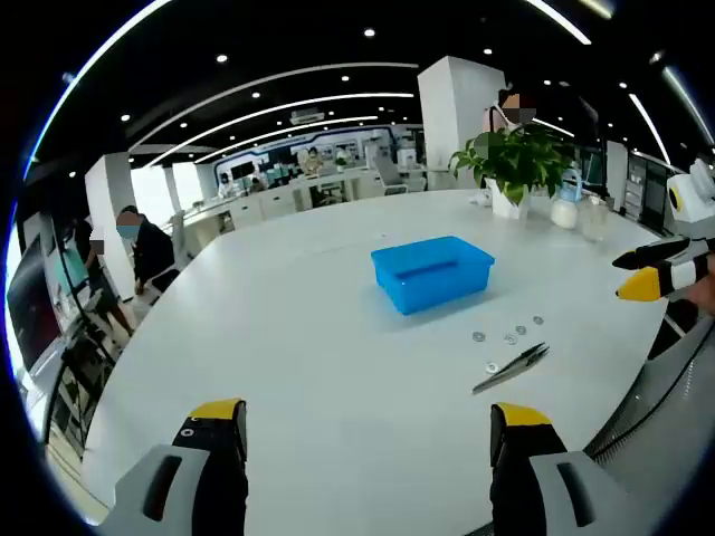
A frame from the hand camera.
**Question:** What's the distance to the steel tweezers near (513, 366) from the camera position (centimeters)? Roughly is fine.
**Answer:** Close to 22 centimeters.

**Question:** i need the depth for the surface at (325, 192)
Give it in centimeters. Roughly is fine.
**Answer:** 397 centimeters.

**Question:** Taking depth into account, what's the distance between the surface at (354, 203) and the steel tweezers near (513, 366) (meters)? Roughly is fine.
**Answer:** It's about 0.93 meters.

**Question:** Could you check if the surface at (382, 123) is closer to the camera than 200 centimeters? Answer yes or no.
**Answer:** no

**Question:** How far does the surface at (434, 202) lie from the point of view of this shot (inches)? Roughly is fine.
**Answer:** Roughly 35 inches.

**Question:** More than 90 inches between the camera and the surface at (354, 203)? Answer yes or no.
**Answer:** no

